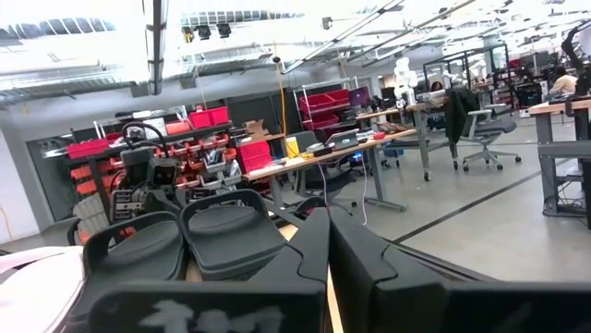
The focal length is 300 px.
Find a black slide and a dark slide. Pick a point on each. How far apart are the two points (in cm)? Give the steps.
Black slide: pixel (149, 257), depth ≈ 29.3 cm
Dark slide: pixel (235, 239), depth ≈ 28.2 cm
Difference in the image plane ≈ 8.9 cm
Depth difference = 29.3 - 28.2 = 1.1 cm
Total distance = sqrt(difference in the image plane^2 + depth difference^2) = sqrt(8.9^2 + 1.1^2) = 9.0 cm
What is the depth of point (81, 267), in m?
0.273
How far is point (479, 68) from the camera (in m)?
4.589
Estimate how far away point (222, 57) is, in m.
4.750
